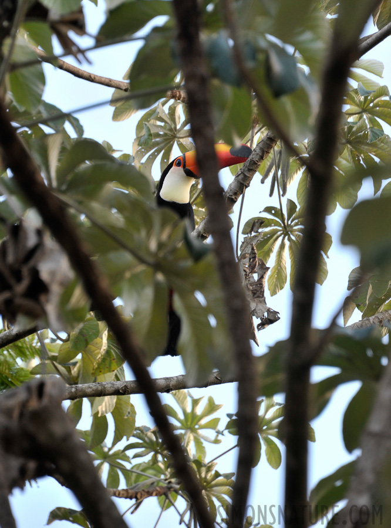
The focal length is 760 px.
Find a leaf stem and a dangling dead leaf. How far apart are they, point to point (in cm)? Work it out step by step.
Leaf stem: at (279, 190), depth ≈ 187.6 cm
Dangling dead leaf: at (255, 284), depth ≈ 181.1 cm
Gap across the image ≈ 24.1 cm
Depth gap = 187.6 - 181.1 = 6.5 cm
Total distance = √(gap across the image² + depth gap²) = √(24.1² + 6.5²) = 25.0 cm
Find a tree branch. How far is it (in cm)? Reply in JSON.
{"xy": [135, 387], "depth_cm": 172.4}
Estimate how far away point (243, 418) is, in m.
0.943
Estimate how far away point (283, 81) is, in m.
0.980
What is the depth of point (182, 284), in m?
1.100
